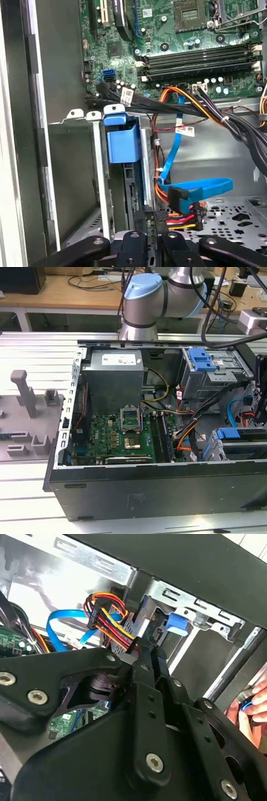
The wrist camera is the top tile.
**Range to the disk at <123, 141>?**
18 centimetres.

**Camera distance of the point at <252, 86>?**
29 centimetres.

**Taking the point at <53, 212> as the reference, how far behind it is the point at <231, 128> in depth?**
6 centimetres.

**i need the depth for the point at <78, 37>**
31 centimetres.

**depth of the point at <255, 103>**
30 centimetres.

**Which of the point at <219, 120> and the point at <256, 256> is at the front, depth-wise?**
The point at <256, 256>.

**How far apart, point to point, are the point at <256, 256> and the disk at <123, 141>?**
12 centimetres.

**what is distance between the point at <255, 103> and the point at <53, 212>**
28 centimetres.

